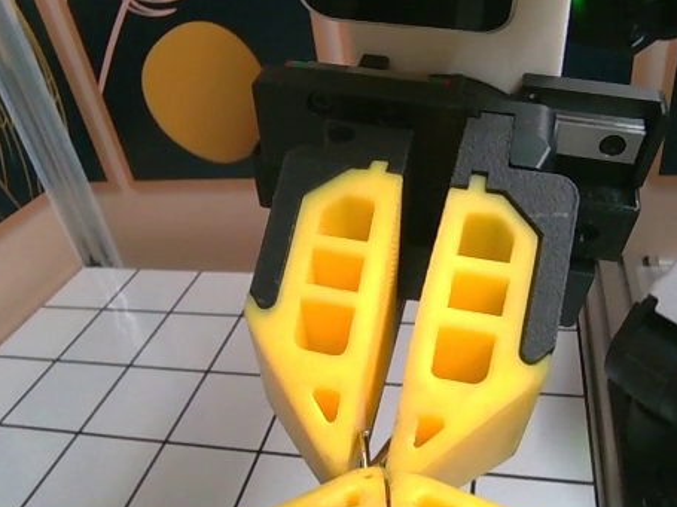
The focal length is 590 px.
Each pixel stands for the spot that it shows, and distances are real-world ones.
measured distance the spot at (375, 101) to the spot at (453, 289): 1.9 in
the spot at (453, 289) distance from viewpoint: 4.5 in
the spot at (363, 470) distance from viewpoint: 3.4 in
the spot at (539, 268) depth estimate: 4.4 in
the spot at (155, 304) depth from viewpoint: 31.2 in
camera range gap the spot at (622, 64) over the spot at (375, 101): 18.8 in
